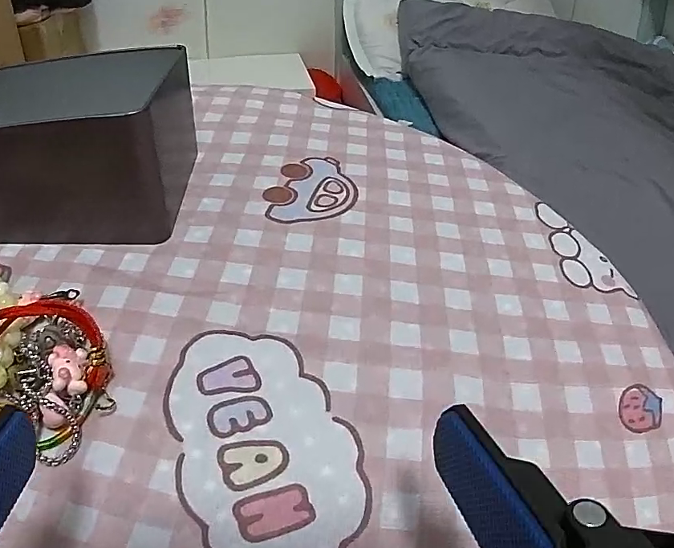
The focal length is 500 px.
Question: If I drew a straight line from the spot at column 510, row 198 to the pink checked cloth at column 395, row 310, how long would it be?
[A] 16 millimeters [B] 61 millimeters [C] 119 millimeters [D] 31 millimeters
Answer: C

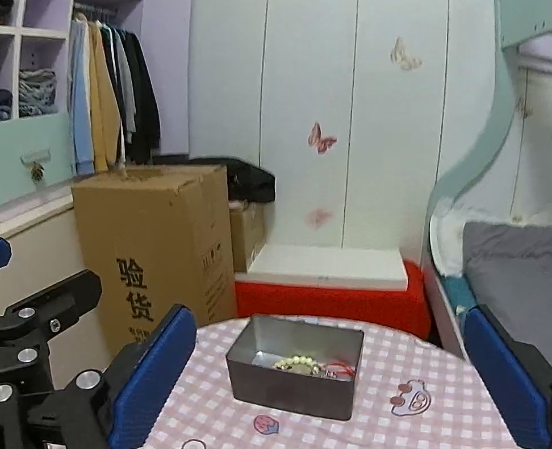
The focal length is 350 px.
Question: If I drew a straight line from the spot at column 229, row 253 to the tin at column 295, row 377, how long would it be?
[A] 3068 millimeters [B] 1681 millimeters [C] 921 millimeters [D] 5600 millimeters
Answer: C

